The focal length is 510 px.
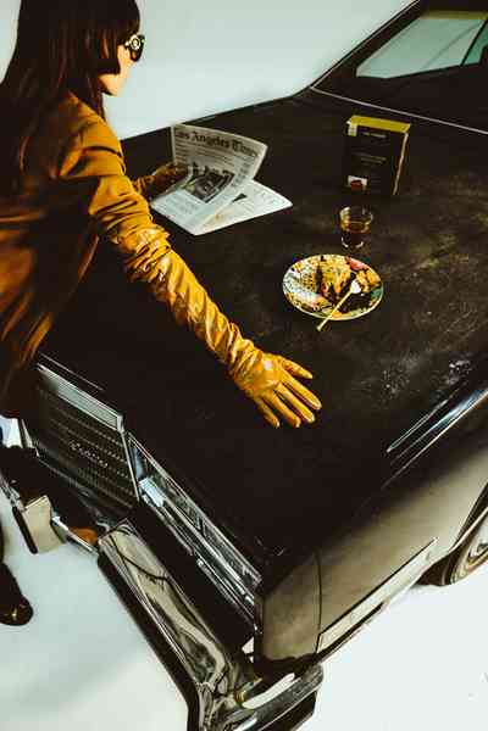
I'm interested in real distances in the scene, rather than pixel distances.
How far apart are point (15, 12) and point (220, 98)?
956mm

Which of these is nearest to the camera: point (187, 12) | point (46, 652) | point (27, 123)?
point (27, 123)

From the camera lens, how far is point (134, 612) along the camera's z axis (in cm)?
104

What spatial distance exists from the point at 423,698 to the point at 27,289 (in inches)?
55.1

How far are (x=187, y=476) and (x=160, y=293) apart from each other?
0.36 metres

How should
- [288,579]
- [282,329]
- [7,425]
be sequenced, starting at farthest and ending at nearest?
[7,425] → [282,329] → [288,579]

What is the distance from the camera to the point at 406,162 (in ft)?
5.75

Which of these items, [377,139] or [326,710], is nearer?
[326,710]

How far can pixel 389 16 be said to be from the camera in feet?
9.30

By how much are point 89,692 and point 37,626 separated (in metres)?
0.24

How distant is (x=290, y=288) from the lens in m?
1.23

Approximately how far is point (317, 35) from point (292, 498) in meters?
2.61

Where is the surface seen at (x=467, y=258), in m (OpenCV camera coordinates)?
(0.57, -0.27, 1.31)

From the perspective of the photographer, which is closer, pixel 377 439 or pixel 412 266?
pixel 377 439

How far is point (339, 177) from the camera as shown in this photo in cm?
171

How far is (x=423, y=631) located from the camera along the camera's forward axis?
4.63 ft

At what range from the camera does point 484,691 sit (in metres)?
1.30

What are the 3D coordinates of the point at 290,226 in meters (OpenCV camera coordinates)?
(0.14, -0.40, 1.48)

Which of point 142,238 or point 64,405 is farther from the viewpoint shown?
point 64,405

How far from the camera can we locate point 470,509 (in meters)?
1.17

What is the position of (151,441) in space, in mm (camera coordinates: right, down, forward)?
(-169, 140, 938)

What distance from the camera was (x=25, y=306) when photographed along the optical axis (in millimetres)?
1164

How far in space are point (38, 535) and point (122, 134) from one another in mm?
1707
